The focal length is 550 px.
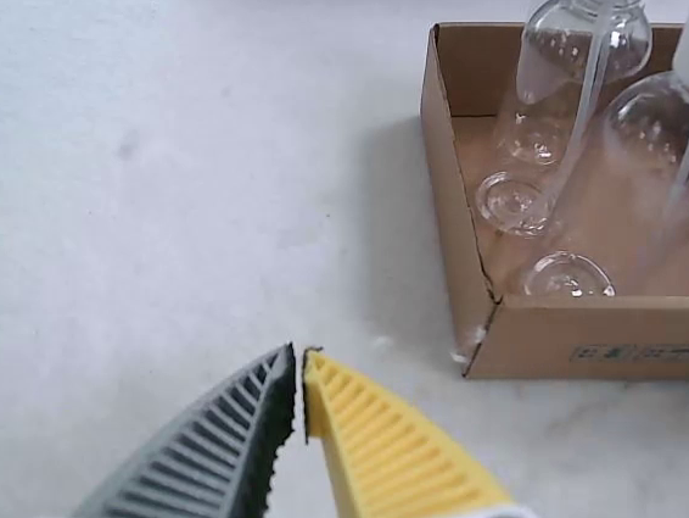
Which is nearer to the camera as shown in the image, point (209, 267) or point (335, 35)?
point (209, 267)

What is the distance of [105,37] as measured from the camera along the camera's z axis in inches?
13.00

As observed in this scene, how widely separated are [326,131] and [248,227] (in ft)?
0.239

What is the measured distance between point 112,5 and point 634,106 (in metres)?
0.328

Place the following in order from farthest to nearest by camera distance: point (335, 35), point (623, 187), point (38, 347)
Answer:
point (335, 35)
point (38, 347)
point (623, 187)

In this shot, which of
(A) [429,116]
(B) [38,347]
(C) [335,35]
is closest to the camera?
(B) [38,347]

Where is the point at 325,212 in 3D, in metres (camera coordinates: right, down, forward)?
(-0.009, -0.021, 0.250)

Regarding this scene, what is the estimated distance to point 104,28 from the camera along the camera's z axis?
13.21 inches

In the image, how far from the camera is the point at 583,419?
0.641 ft

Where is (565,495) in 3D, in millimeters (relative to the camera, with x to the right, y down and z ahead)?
(71, 76, 180)

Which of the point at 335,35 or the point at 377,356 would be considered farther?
the point at 335,35

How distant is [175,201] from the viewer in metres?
0.253

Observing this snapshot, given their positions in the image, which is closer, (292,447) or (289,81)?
(292,447)

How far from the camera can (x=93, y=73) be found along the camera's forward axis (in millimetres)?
309

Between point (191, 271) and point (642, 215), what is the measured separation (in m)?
0.167

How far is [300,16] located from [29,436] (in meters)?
0.278

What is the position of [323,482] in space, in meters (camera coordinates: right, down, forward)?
(-0.007, 0.073, 0.181)

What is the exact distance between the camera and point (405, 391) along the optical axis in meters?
0.200

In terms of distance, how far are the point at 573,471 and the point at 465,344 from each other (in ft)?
0.173

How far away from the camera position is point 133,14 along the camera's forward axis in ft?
1.135

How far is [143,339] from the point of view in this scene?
8.31 inches

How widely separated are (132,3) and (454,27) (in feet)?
0.727

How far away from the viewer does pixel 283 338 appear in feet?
0.696
